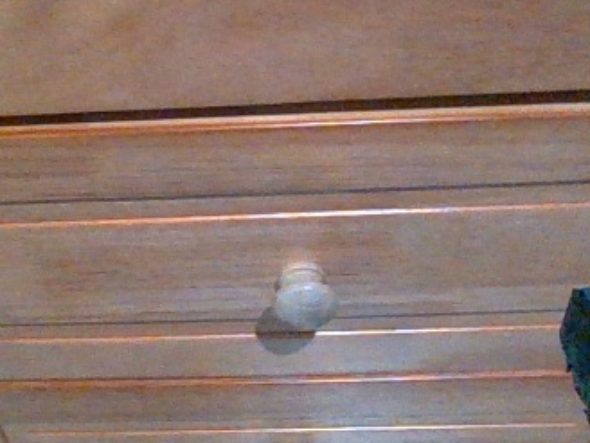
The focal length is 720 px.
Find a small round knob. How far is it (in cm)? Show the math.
Pixel: (306, 299)
Edge pixels: (286, 269), (317, 328)
Apparent span = √((317 − 286)² + (328 − 269)²) = 67 px
True span ≈ 2.4 cm
Depth = focal length × true span / apparent span = 720 × 2.4 / 67 = 25.8 cm
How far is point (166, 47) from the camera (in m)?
0.208
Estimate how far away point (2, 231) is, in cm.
26.1
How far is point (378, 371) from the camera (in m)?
0.313
